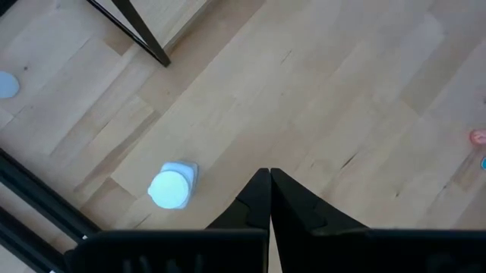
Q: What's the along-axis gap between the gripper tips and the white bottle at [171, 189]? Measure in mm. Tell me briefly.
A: Around 122 mm to go.
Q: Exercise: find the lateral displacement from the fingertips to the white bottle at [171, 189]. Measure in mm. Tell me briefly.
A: Roughly 86 mm left for the white bottle at [171, 189].
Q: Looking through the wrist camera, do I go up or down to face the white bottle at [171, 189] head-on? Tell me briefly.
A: Direction: down.
